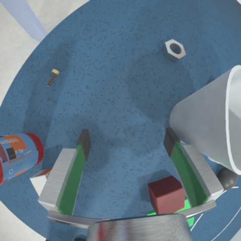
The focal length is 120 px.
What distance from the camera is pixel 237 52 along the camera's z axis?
17.7 cm

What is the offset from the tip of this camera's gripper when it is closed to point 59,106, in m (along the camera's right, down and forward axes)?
(-0.092, -0.040, 0.005)

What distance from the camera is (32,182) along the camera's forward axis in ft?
0.366

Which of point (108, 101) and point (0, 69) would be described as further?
point (0, 69)

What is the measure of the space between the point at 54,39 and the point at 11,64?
1.472 meters

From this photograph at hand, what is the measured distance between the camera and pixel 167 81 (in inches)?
6.24

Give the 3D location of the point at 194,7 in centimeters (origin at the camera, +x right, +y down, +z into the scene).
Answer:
(19.7, -30.0, 17.2)

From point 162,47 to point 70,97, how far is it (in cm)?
15.5

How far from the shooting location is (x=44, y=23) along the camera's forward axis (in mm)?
910

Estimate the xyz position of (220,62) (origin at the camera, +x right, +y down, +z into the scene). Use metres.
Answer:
(0.209, -0.120, 0.169)

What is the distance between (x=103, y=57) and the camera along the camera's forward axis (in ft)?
0.503

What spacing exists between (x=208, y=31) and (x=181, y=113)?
0.251m

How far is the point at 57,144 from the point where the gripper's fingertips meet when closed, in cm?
9.7

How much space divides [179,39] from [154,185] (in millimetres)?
242

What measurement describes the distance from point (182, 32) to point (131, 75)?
148 mm

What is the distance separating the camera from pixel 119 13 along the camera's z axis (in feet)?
0.515

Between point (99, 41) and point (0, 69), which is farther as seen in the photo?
point (0, 69)

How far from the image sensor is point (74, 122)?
14.9 cm

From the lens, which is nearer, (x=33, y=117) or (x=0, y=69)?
(x=33, y=117)

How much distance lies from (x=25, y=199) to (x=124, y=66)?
11.39 inches

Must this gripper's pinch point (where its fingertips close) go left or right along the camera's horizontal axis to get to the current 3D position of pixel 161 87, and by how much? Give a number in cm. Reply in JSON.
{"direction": "right", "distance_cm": 4.8}

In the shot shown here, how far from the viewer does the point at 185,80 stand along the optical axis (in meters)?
0.161

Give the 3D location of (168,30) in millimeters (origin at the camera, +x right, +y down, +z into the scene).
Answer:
(85, -161, 162)

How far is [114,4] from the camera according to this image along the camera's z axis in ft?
0.515
